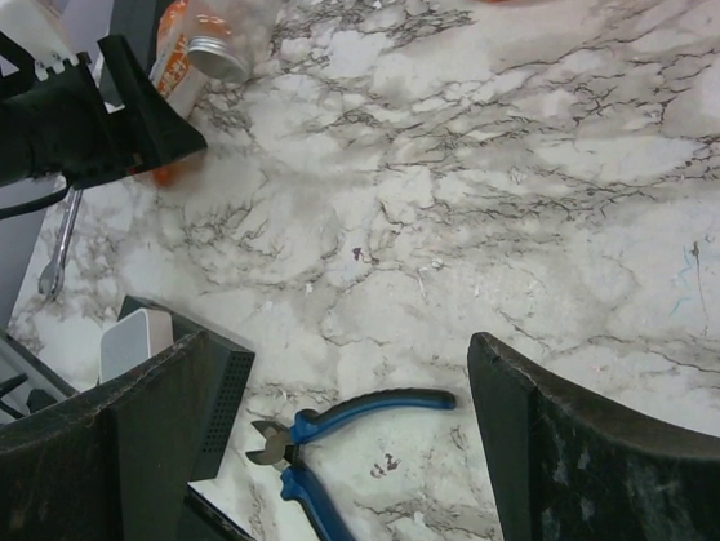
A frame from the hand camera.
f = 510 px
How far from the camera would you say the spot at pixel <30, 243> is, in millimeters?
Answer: 690
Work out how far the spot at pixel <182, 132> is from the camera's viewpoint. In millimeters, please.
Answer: 440
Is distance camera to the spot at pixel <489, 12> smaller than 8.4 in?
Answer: no
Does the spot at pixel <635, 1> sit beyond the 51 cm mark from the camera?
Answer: no
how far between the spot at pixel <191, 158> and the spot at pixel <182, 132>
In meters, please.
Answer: 0.049
